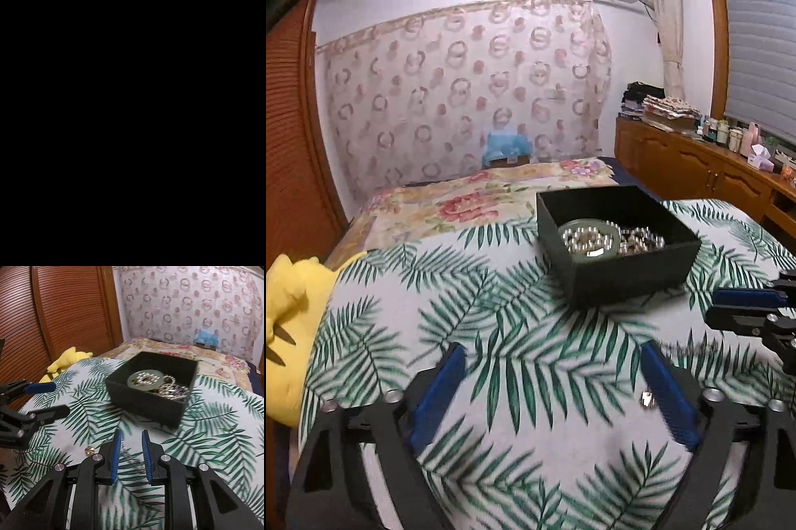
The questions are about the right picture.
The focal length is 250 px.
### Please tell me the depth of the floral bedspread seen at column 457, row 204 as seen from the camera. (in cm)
107.5 centimeters

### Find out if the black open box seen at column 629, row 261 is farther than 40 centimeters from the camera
No

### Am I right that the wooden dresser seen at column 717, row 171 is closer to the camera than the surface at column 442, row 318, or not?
No

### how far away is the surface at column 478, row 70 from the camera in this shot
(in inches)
57.0 inches

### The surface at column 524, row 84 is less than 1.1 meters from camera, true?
No

